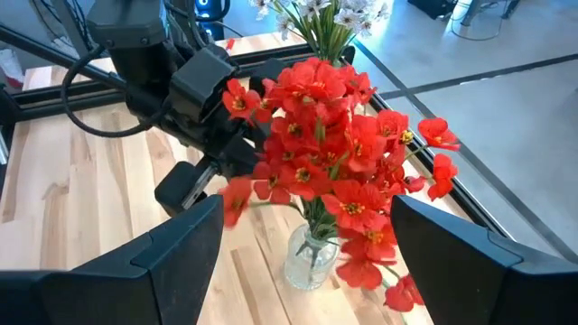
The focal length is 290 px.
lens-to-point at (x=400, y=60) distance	2.46 m
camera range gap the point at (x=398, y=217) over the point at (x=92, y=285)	0.06 m
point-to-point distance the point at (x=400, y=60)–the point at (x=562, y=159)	1.30 m
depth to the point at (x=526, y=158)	1.82 m
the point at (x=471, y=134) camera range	1.94 m
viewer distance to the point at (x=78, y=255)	0.43 m
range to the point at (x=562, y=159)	1.83 m
